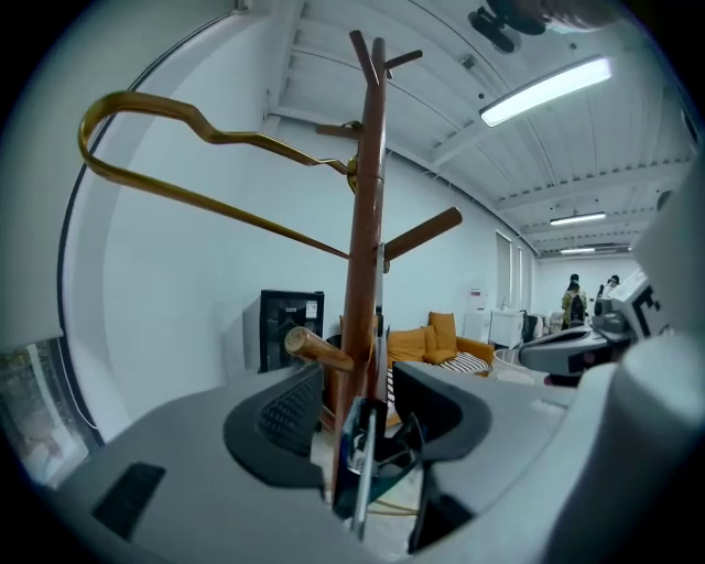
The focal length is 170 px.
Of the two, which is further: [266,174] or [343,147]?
[343,147]

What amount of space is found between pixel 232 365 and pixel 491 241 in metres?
4.24

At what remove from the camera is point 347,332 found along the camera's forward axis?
6.52 inches

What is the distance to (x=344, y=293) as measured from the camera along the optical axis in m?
1.51

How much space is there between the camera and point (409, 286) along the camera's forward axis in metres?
1.80

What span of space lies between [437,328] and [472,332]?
79.5cm

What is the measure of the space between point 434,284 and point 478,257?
1273 mm

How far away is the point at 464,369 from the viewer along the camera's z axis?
1.32 metres

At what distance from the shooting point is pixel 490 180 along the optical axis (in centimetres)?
199.5

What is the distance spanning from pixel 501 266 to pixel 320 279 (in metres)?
3.74

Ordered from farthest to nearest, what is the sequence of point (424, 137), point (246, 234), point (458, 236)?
point (458, 236) → point (424, 137) → point (246, 234)

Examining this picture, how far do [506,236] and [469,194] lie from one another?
190.0 centimetres

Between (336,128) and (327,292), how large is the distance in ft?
4.34

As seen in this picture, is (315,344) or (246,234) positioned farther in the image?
(246,234)

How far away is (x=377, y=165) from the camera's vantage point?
0.536 ft

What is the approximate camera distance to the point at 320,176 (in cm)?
143.8

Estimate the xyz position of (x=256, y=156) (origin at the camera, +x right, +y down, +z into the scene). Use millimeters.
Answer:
(-913, -1148, 1188)

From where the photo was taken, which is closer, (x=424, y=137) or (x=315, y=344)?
(x=315, y=344)

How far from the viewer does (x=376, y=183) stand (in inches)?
6.52

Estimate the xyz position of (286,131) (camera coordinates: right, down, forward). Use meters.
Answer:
(-0.698, -1.535, 1.290)

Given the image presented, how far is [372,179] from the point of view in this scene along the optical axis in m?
0.16

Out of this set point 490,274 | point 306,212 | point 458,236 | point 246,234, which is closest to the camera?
point 246,234

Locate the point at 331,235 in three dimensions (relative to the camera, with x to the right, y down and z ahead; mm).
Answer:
(-221, -421, 1477)
